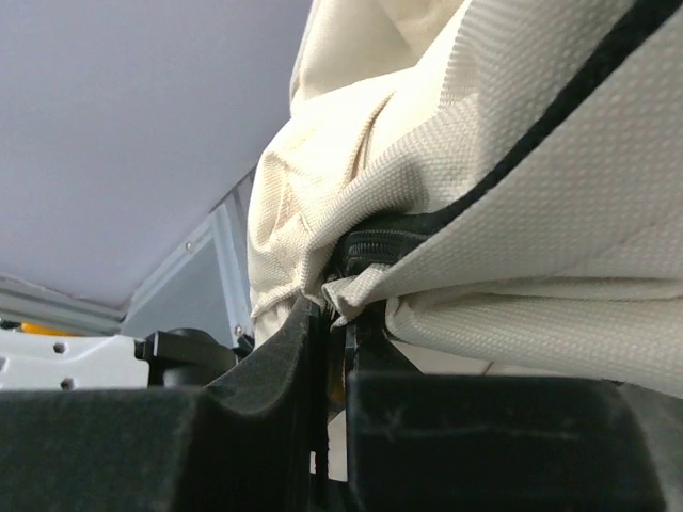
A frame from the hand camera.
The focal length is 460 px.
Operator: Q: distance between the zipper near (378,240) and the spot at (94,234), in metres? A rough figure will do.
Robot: Approximately 0.50 m.
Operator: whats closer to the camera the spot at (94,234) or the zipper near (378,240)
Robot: The zipper near (378,240).
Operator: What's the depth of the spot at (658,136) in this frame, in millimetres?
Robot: Depth: 65 mm.
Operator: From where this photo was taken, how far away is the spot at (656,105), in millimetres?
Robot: Around 62 mm.
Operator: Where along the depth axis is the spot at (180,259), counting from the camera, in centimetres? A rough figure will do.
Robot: About 56 cm from the camera.
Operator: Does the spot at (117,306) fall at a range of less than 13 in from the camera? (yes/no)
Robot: no
